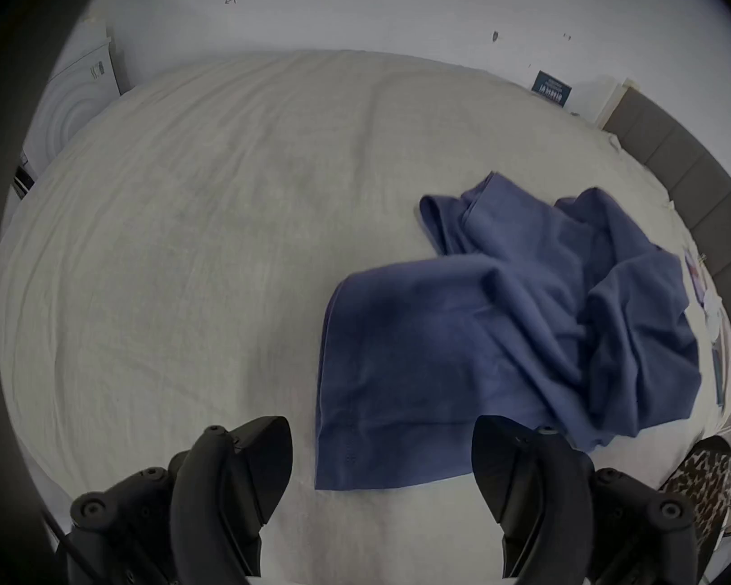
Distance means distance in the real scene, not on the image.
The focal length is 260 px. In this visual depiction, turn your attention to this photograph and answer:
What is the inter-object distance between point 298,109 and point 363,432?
0.359 m

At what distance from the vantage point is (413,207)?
0.658 feet

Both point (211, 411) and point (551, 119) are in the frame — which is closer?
point (211, 411)

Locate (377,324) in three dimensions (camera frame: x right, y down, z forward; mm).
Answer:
(7, 18, 145)

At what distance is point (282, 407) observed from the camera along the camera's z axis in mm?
125

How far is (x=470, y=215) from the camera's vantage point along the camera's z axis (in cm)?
18.3

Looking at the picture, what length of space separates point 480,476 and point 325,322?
11.5 centimetres

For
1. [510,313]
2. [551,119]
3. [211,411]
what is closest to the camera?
[211,411]

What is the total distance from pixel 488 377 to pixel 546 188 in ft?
0.875

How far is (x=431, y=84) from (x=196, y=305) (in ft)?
1.784

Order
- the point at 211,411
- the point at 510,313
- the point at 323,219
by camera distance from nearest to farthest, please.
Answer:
the point at 211,411, the point at 510,313, the point at 323,219

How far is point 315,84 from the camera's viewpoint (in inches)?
12.89

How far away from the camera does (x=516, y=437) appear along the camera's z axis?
0.229 feet

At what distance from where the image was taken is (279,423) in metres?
0.097

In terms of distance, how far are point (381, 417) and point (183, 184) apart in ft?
0.875

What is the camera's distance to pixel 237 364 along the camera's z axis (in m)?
0.133

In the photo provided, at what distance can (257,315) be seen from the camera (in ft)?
0.485

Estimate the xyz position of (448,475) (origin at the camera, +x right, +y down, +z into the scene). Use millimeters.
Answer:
(46, 104, 115)

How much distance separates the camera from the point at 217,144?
0.230 metres

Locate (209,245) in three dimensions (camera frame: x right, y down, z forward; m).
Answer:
(-0.117, -0.036, 0.168)

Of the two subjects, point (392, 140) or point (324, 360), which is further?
point (392, 140)

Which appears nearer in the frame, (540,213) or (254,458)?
(254,458)

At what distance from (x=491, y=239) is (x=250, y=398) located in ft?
0.631
